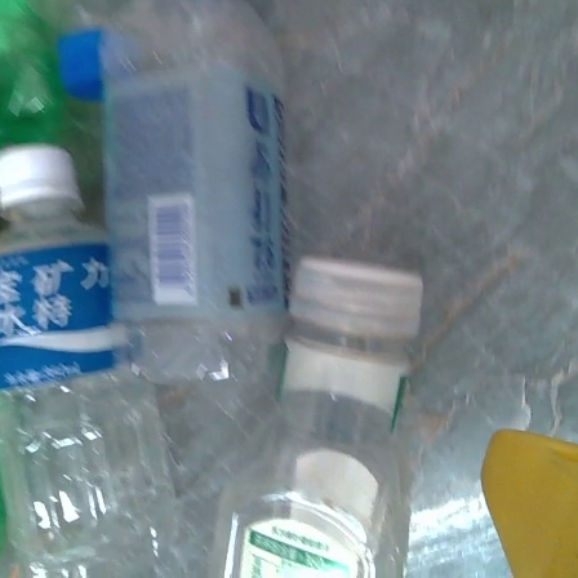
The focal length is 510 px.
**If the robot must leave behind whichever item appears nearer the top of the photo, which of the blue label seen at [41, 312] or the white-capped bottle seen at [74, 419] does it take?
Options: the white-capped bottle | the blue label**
the white-capped bottle

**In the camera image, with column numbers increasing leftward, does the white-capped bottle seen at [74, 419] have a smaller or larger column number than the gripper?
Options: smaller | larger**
larger

